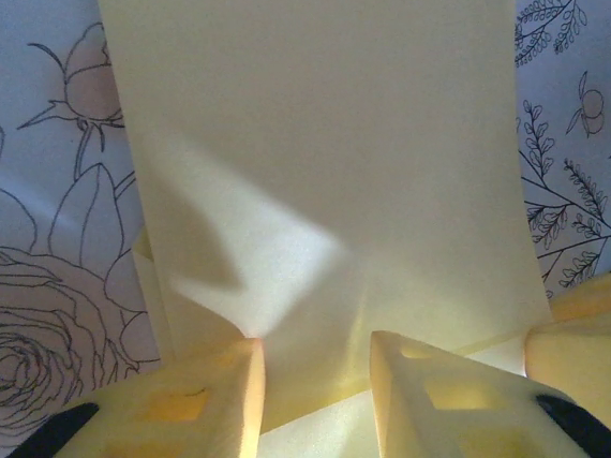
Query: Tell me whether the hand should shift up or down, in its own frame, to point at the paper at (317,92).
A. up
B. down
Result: A
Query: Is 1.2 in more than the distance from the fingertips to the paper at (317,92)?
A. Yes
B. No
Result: B
